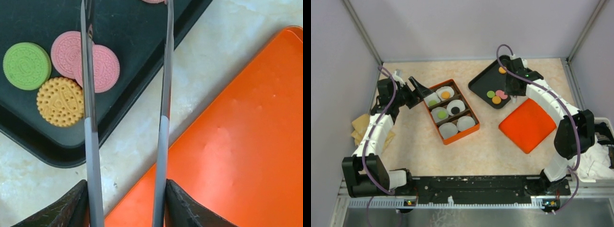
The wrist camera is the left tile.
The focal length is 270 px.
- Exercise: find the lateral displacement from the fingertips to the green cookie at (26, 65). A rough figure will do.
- left 10 centimeters
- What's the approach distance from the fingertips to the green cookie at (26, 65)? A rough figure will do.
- around 15 centimeters
